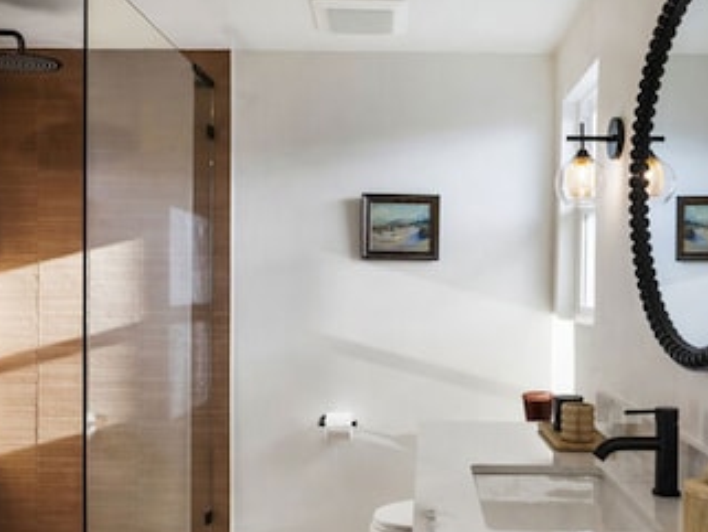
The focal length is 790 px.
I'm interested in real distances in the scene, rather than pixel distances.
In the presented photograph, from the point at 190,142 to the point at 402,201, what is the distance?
0.94m

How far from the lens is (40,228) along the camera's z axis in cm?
366

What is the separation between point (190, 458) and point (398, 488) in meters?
0.94

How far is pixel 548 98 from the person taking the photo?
3520 millimetres

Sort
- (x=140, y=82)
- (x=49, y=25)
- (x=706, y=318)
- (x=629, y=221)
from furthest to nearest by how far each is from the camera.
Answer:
(x=49, y=25) → (x=140, y=82) → (x=629, y=221) → (x=706, y=318)

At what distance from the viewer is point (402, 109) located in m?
3.57

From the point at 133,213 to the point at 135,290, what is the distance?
26 cm

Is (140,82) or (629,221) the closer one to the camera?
(629,221)

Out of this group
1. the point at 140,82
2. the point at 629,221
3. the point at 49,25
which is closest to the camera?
the point at 629,221

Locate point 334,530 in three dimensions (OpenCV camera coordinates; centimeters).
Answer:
(-8, 120, 354)

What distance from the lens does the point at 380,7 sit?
3003mm

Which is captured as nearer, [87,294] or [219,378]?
[87,294]

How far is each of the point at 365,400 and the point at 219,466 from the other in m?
0.71

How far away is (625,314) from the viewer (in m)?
2.24

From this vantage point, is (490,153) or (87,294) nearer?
(87,294)

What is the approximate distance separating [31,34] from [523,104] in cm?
216

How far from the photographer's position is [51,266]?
3.65 metres

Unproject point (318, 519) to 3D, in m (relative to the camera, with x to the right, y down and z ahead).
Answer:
(-0.15, 1.15, 3.55)

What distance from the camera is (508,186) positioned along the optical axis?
353 centimetres

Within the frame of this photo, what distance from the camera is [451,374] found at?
11.6 feet

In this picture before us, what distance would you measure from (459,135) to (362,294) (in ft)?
2.77

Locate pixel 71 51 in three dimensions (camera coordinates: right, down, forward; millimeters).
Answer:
(-1261, -963, 3711)

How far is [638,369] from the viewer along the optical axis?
6.89 feet
